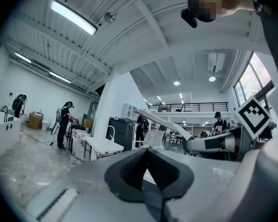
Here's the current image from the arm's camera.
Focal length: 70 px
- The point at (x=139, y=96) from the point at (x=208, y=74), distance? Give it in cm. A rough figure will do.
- I get 619 cm.
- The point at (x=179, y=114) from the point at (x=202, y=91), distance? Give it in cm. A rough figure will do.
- I get 312 cm.
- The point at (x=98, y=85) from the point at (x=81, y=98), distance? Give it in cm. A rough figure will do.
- I get 193 cm.
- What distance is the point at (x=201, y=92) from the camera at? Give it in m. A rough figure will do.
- Estimated at 5.21 m.
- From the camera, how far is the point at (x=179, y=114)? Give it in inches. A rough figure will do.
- Depth: 219 in.
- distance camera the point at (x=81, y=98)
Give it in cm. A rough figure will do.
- Roughly 393 cm from the viewpoint.
